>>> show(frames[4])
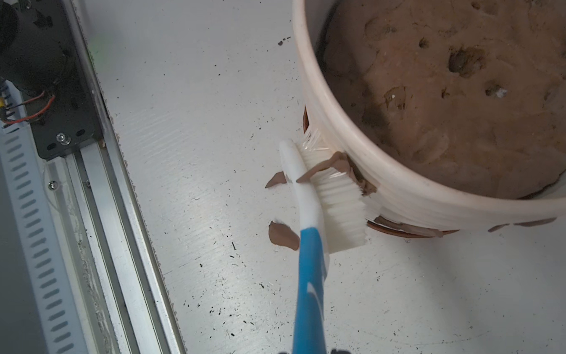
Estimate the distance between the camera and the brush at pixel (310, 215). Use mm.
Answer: The depth is 112 mm.
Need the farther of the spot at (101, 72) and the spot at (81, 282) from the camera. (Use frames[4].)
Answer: The farther one is the spot at (101, 72).
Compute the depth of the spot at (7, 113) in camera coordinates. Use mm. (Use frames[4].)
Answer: Roughly 338 mm.
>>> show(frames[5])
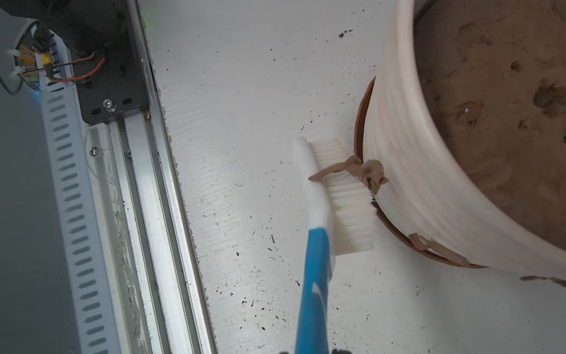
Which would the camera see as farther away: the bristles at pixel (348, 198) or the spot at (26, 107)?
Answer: That's the spot at (26, 107).
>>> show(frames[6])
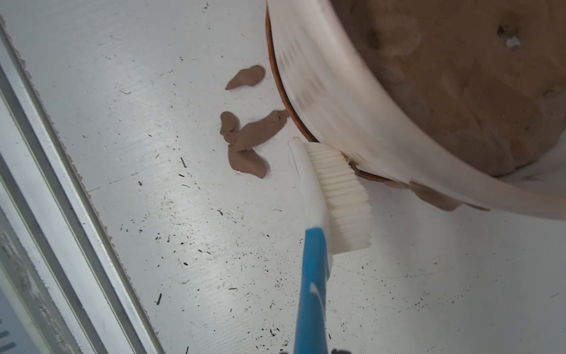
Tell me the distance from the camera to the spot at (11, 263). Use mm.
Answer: The depth is 229 mm.
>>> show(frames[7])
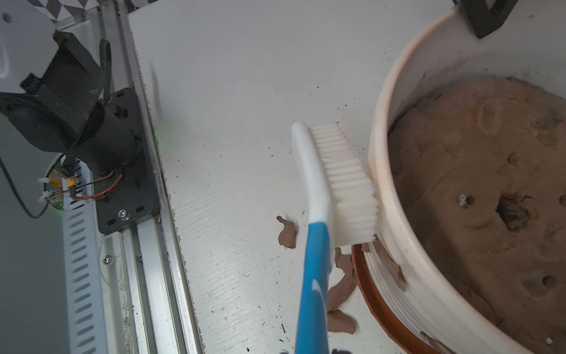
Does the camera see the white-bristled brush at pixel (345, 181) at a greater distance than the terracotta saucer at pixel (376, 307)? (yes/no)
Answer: no
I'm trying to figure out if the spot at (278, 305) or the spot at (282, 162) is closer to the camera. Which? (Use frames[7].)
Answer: The spot at (278, 305).
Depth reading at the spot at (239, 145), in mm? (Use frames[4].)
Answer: The spot at (239, 145) sits about 310 mm away.
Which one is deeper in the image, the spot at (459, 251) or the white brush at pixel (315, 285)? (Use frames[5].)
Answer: Probably the spot at (459, 251).
